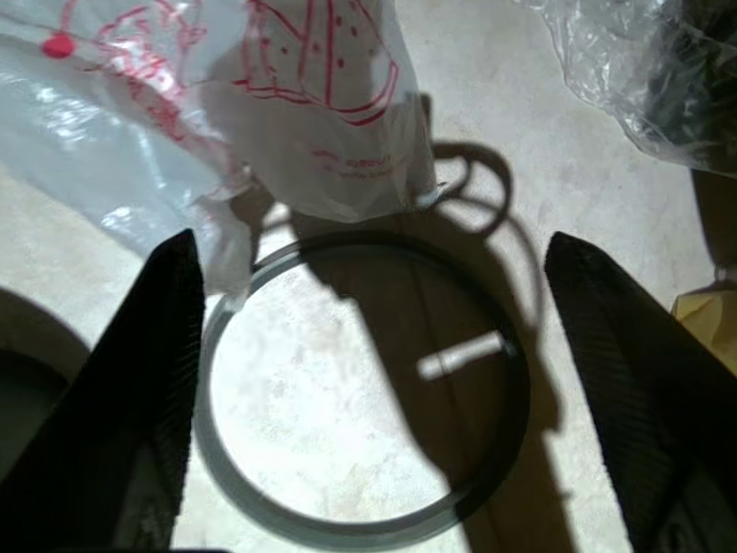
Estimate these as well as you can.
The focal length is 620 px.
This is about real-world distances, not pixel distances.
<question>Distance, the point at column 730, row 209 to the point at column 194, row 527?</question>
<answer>approx 48.5 cm</answer>
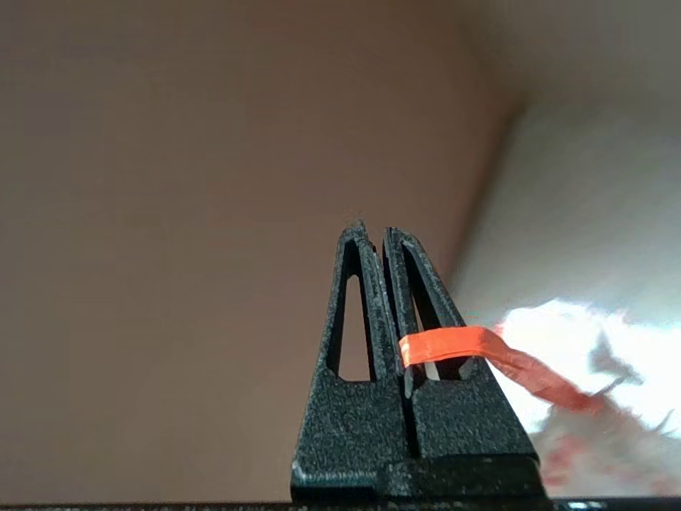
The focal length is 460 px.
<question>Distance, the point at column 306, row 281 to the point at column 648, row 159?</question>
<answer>approx 71.9 cm</answer>
